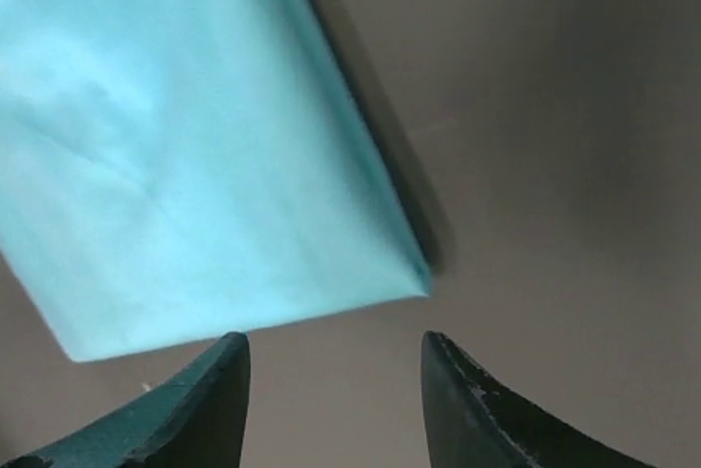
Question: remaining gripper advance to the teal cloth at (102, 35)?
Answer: about 98 mm

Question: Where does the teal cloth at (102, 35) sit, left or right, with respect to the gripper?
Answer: left

